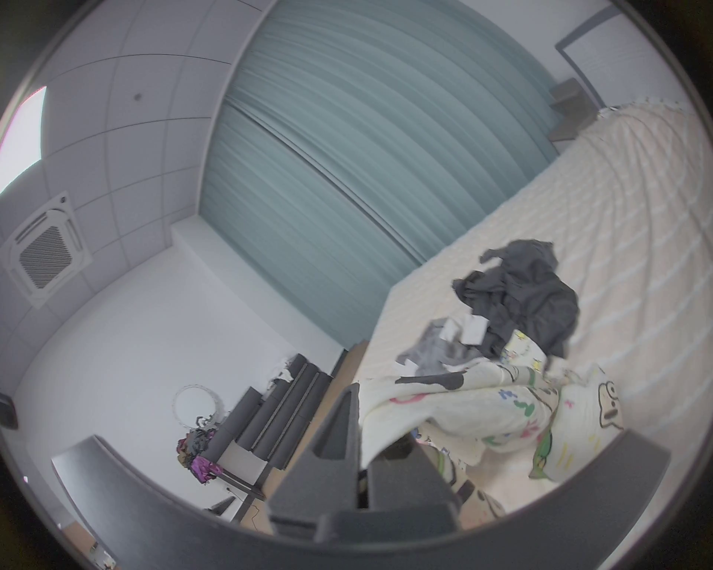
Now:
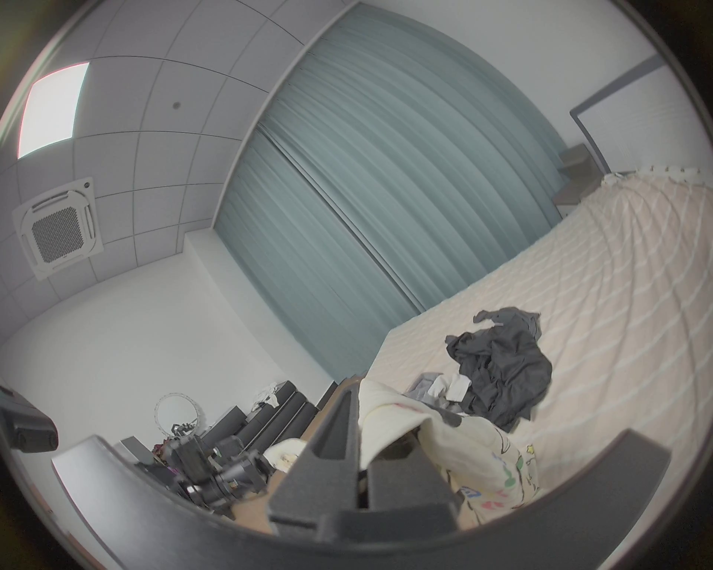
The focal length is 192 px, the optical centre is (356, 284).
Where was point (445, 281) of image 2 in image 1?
[443, 229]
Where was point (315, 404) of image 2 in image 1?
[329, 373]
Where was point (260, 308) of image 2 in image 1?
[259, 286]
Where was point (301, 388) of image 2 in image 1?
[312, 359]
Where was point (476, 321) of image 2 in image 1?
[482, 261]
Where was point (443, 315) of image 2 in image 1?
[447, 262]
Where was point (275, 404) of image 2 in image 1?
[289, 379]
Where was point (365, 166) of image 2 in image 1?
[344, 118]
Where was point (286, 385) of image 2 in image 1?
[297, 358]
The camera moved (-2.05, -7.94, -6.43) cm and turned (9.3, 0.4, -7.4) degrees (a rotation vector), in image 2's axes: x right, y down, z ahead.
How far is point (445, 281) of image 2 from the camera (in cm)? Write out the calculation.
Match in image 1: (443, 229)
Lens distortion: too large to triangulate
Depth ≈ 145.4 cm
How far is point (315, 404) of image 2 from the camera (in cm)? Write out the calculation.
Match in image 1: (329, 373)
Lens distortion: too large to triangulate
Depth ≈ 210.4 cm
